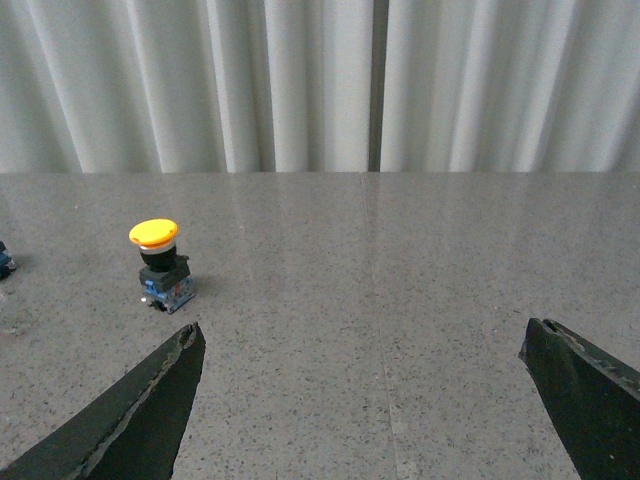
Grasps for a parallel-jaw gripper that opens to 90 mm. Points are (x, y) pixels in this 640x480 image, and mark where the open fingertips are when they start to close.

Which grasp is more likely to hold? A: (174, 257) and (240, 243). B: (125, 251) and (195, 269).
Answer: B

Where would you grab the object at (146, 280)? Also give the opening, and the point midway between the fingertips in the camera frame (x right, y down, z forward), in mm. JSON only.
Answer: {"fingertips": [[124, 267], [195, 251]], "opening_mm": 59, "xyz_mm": [-137, 13, 341]}

